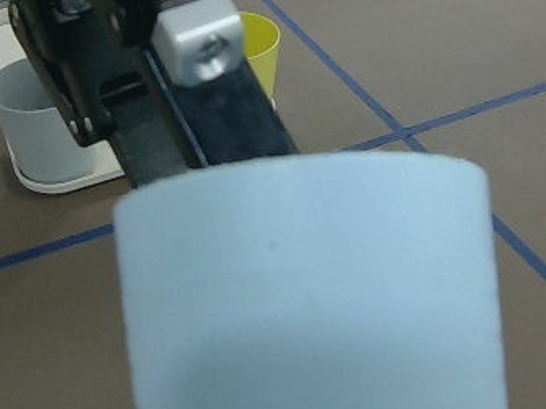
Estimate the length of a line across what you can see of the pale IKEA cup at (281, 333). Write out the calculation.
Physical size ~ 6.5 cm
Edge pixels: (128, 342), (499, 321)
Size in pixels = sqrt((499 - 128)**2 + (342 - 321)**2) = 372 px
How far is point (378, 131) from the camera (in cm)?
63.9
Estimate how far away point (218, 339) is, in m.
0.12
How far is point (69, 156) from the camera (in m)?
0.57
